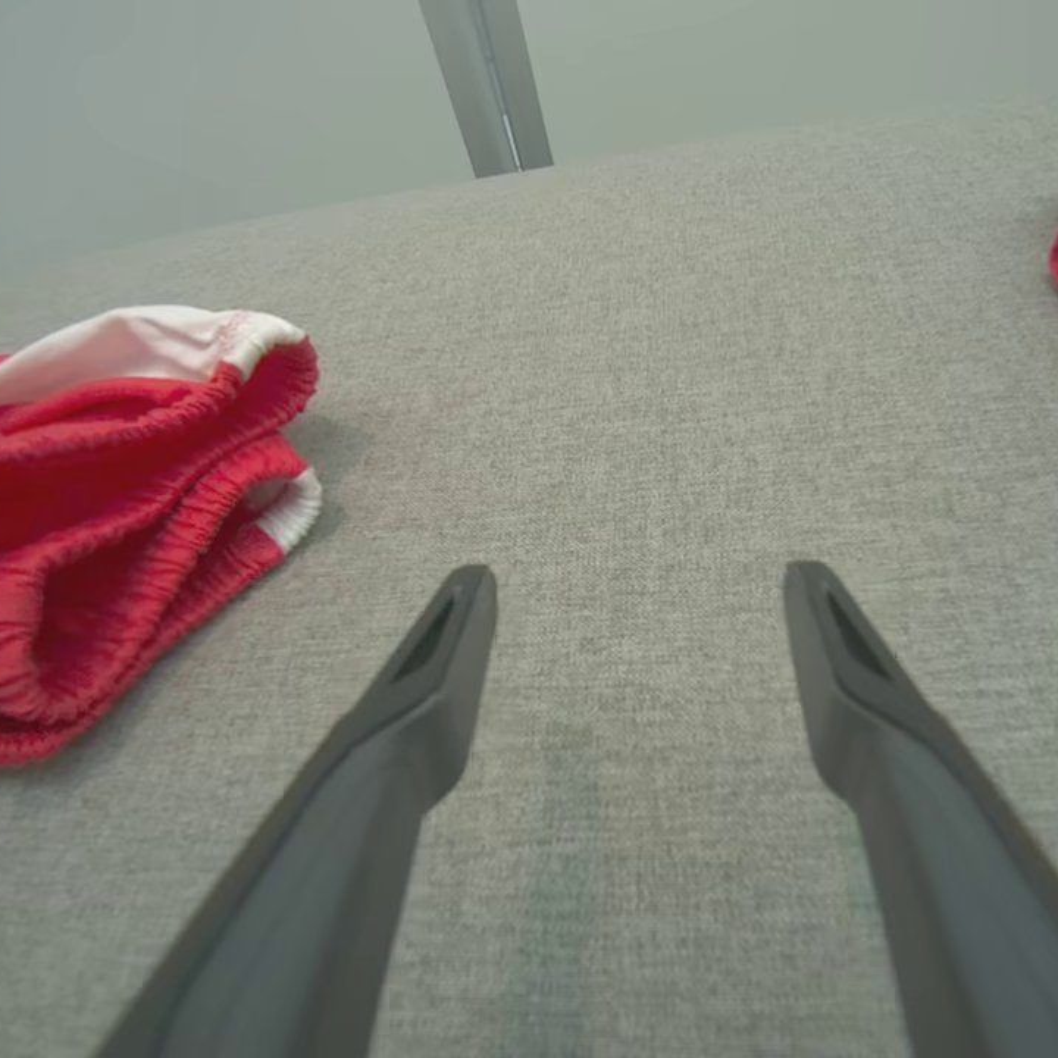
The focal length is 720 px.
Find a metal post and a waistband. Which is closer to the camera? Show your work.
Metal post: at (490, 80), depth ≈ 56.5 cm
Waistband: at (40, 588), depth ≈ 13.1 cm
Compare the depths: 13.1 < 56.5
Answer: waistband
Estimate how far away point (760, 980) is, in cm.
10.3
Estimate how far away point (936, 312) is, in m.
0.189
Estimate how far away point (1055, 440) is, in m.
0.154
